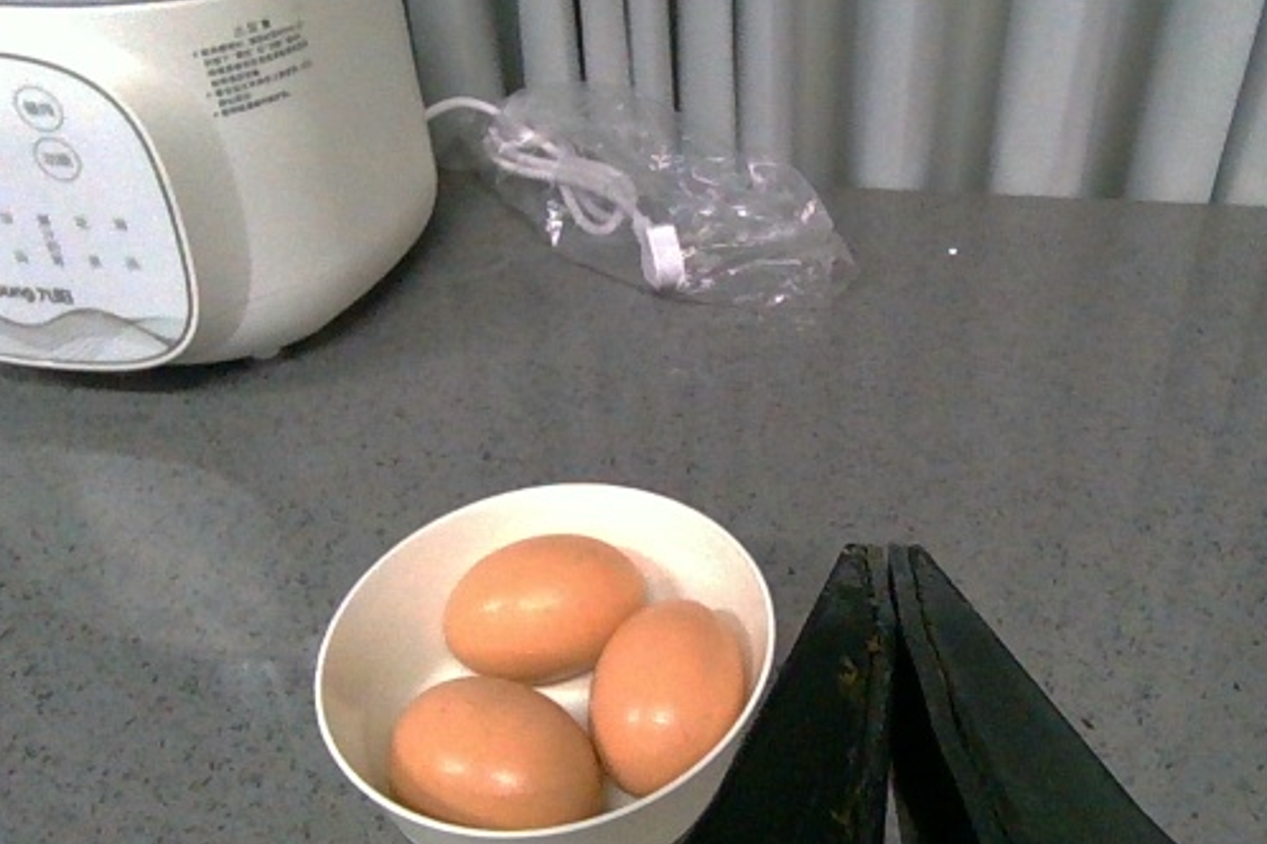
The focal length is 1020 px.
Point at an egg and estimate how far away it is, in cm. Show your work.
Position in the image: (670, 677)
Endpoints: (599, 753), (728, 624)
Span in the image = sqrt((728 - 599)^2 + (753 - 624)^2) = 182 px
Actual span ≈ 4.8 cm
Depth = focal length * actual span / span in the image = 1020 * 4.8 / 182 = 26.9 cm
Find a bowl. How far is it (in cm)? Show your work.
Position in the image: (382, 654)
Endpoints: (400, 829), (709, 520)
Span in the image = sqrt((709 - 400)^2 + (829 - 520)^2) = 437 px
Actual span ≈ 11.6 cm
Depth = focal length * actual span / span in the image = 1020 * 11.6 / 437 = 27.1 cm
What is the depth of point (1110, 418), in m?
0.442
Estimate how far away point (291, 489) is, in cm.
38.8
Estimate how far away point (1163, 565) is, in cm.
36.2
